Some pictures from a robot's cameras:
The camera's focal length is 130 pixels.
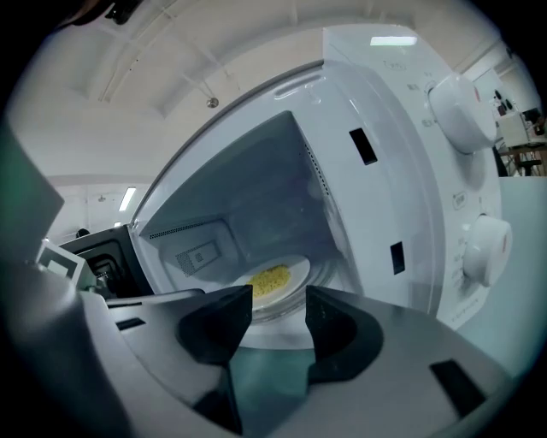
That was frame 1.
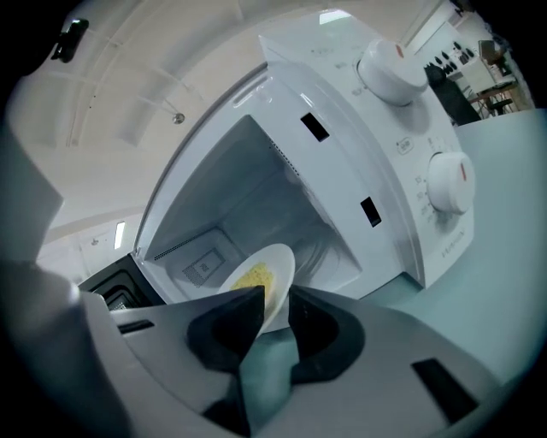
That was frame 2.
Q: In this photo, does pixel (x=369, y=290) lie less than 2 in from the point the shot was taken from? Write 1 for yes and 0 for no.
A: 0
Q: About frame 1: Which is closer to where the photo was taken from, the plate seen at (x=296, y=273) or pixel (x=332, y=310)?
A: Should be pixel (x=332, y=310).
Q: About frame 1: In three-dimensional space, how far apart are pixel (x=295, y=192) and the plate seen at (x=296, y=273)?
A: Somewhere around 8.7 in.
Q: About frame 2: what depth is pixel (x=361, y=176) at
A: Close to 3.3 in.
